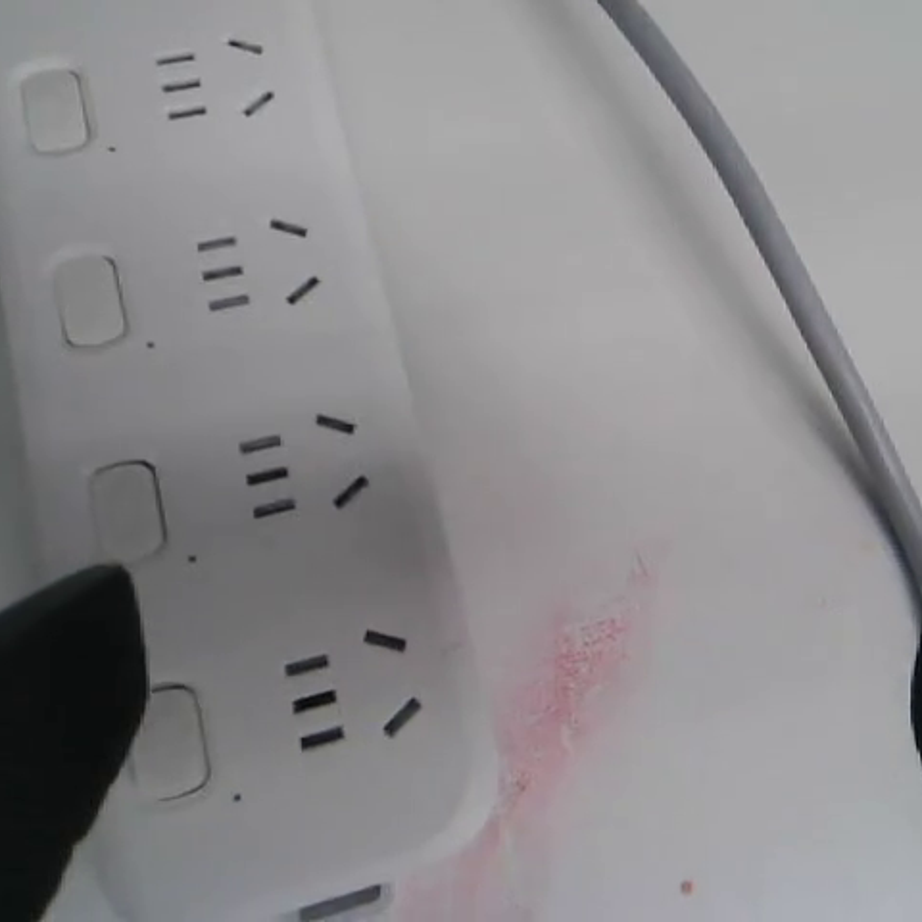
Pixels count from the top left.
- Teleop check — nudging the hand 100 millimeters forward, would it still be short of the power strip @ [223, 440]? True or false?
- False.
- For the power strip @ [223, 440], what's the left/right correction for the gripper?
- Left by 0.056 meters.
